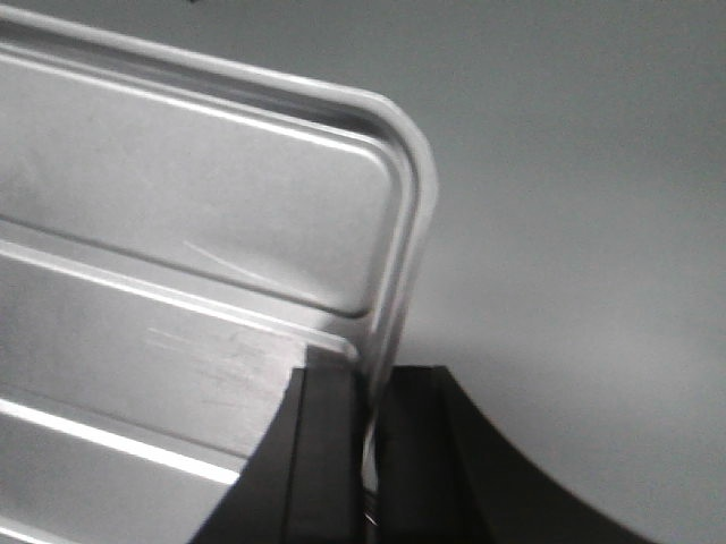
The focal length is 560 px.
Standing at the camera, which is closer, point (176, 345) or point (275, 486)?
point (275, 486)

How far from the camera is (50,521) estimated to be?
14.5 cm

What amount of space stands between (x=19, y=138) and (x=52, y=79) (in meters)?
0.015

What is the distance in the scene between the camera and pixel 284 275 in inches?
4.72

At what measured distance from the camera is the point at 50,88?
119 millimetres

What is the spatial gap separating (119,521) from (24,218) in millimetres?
78

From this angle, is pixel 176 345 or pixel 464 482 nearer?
pixel 464 482

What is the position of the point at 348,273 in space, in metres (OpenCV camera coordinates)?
(-0.003, 0.004, 0.117)

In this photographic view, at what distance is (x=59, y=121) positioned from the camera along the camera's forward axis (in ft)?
0.396

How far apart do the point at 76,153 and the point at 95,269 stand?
0.026 metres

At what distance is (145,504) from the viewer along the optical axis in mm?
138

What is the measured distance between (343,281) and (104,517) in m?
0.089

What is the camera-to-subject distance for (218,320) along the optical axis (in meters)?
0.124

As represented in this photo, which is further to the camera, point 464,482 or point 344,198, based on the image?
point 344,198

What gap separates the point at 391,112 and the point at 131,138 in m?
0.056

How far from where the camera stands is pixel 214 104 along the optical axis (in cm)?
11.4

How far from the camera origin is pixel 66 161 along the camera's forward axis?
12.2cm

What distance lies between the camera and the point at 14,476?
14.3 cm

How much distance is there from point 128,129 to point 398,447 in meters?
0.084

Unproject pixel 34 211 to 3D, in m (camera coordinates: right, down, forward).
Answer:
(-0.073, -0.009, 0.126)

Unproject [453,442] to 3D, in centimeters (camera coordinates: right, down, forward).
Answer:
(1.4, 2.9, 8.5)
